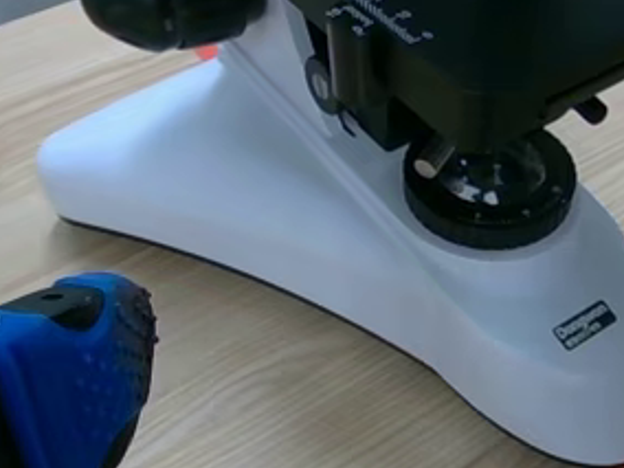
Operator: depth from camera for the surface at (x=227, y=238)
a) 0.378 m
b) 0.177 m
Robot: a) 0.378 m
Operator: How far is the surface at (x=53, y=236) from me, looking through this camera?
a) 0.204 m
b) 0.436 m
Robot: b) 0.436 m
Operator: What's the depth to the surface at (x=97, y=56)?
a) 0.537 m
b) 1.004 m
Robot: a) 0.537 m
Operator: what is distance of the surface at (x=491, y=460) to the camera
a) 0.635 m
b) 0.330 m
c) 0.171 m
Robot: b) 0.330 m
